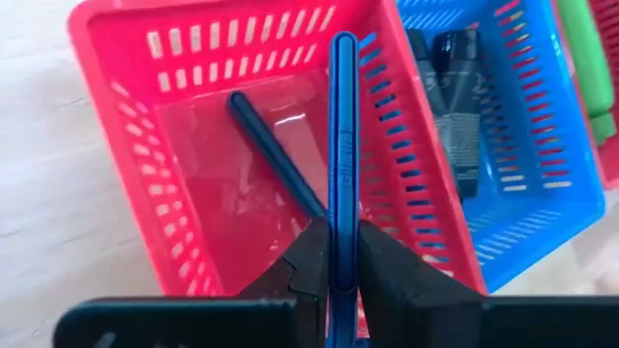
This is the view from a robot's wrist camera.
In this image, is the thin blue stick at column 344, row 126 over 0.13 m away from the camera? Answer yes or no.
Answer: no
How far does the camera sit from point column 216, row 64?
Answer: The distance from the camera to point column 216, row 64 comes out to 0.134 m.
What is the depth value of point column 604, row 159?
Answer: Point column 604, row 159 lies at roughly 0.215 m from the camera.
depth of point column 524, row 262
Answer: Measured from the camera, point column 524, row 262 is 0.149 m away.
